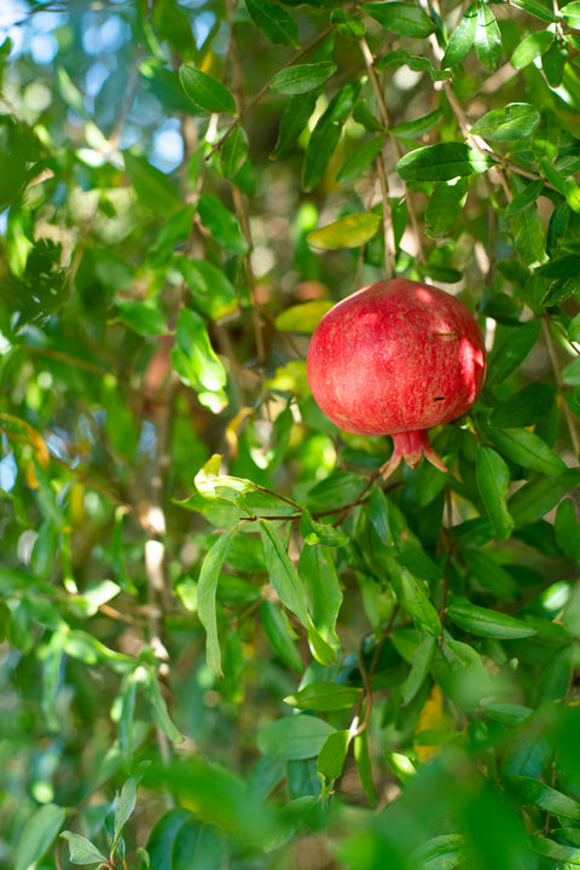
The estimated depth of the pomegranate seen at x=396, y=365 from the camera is 42.5 centimetres.
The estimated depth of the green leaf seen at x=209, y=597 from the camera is 40.2 centimetres.
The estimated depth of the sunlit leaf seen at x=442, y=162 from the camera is 42.2 centimetres.
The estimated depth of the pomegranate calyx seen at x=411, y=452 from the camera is 47.0 centimetres.
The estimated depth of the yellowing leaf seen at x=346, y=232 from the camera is 52.3 centimetres.
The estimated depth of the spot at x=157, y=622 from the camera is 64.9 centimetres.
